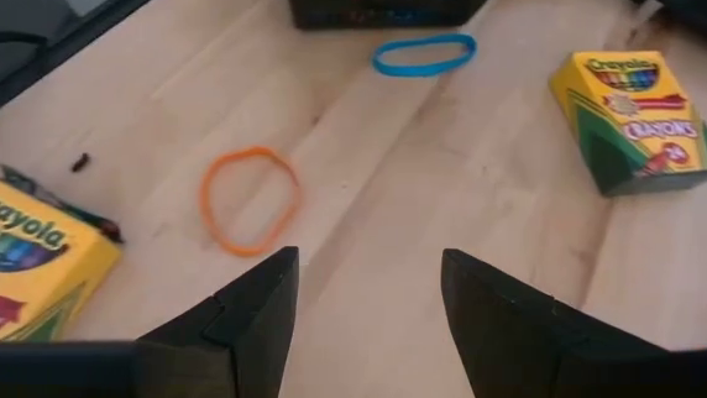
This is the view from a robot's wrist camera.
Input: Compared with the right side of the image, does the left side show more or less of the yellow-green crayon box seen at (31, 258)? Return JSON.
Output: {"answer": "more"}
Input: If a spotlight crossed the photo starting at the left edge, would it light the yellow Crayola crayon box seen at (649, 147) before or after lighting the centre? Return JSON.
Output: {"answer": "after"}
Input: Suppose someone pokes the yellow-green crayon box seen at (31, 258) so it slides right in the picture; does it go away from the centre or toward the centre of the frame? Return JSON.
Output: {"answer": "toward the centre"}
Input: For a person standing where the camera is and facing the same way, which hand, left or right, is farther from the yellow Crayola crayon box seen at (649, 147)? Return JSON.
Output: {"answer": "left"}
